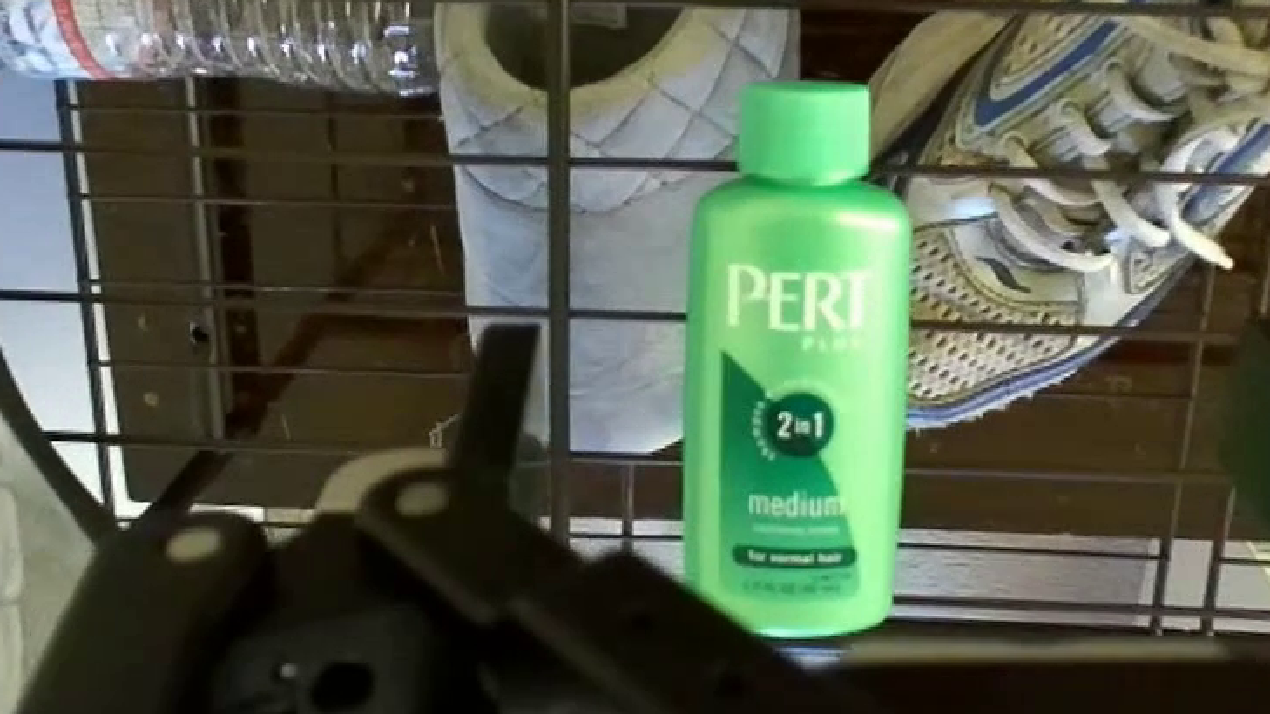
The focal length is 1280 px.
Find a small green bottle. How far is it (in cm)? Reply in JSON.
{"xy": [795, 336], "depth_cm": 21.5}
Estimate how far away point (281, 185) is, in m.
0.57
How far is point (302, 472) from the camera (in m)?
0.61
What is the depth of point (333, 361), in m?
0.60
